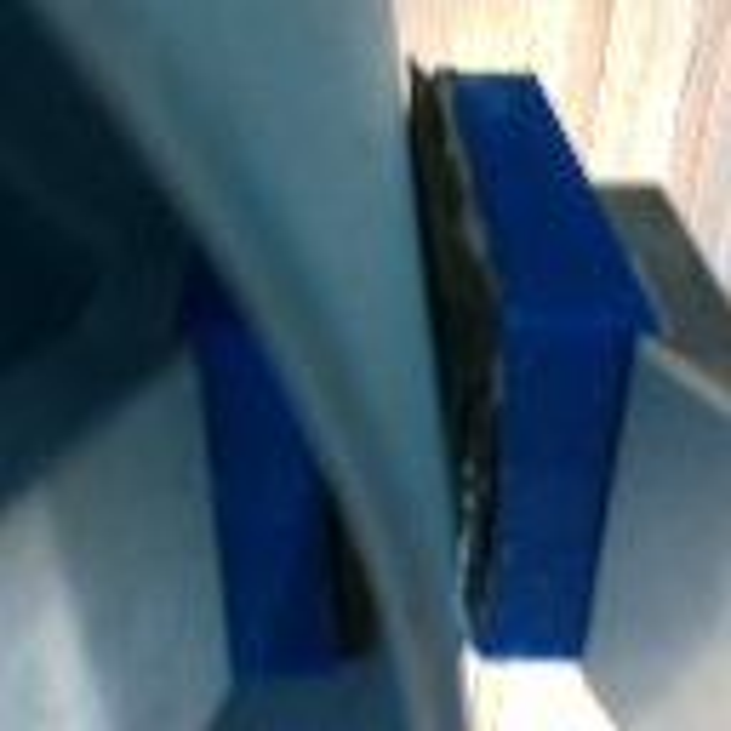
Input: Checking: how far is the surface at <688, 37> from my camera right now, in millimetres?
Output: Maybe 595 mm.
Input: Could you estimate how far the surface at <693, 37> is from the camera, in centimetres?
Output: Estimated at 59.5 cm.
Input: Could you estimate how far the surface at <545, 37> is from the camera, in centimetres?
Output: Looks like 59.5 cm.
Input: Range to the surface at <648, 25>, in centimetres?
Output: It's about 59.3 cm away.
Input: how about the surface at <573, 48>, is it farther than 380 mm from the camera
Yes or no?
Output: Yes.
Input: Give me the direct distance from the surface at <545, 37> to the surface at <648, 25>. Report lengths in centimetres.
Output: About 8.5 cm.
